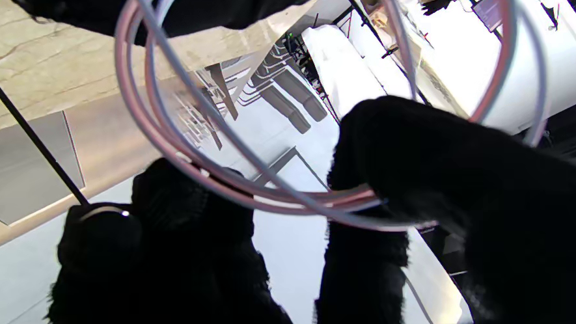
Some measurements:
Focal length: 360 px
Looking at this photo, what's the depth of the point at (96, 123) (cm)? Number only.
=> 58.5
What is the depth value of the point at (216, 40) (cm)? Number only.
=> 67.0
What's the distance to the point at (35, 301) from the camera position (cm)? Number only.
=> 41.5
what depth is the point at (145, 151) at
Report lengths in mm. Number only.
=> 643
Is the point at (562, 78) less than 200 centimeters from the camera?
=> No
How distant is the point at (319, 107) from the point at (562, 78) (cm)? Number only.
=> 358.0
